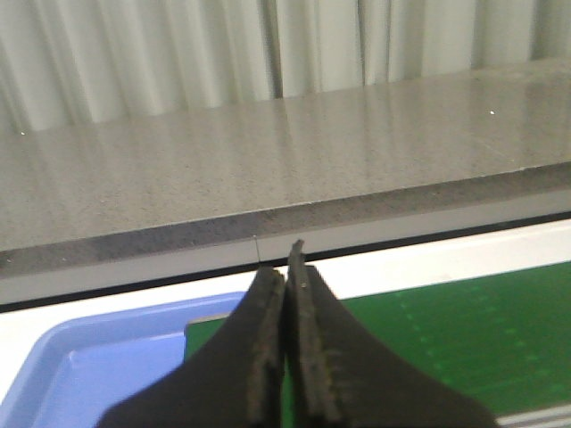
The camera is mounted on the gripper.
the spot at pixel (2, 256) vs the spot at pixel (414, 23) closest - The spot at pixel (2, 256)
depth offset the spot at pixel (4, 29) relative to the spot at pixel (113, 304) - 34.2 cm
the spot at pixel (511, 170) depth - 58.0 cm
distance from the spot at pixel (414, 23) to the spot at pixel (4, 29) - 87.9 cm
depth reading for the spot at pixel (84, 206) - 65.1 cm
